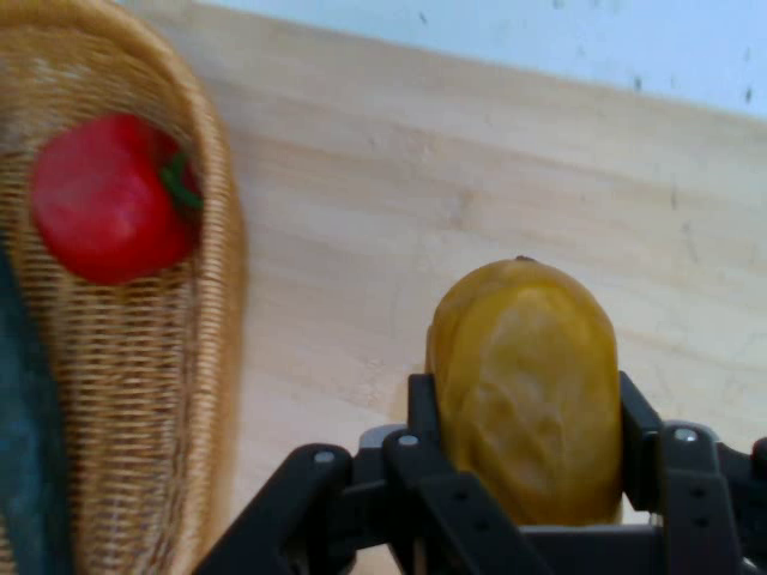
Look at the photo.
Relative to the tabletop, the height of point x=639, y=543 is 21.0 cm.
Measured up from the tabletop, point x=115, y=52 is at 5.3 cm.
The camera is 32.8 cm above the tabletop.
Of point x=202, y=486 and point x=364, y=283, point x=202, y=486 is higher.
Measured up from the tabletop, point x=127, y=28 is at 7.7 cm.
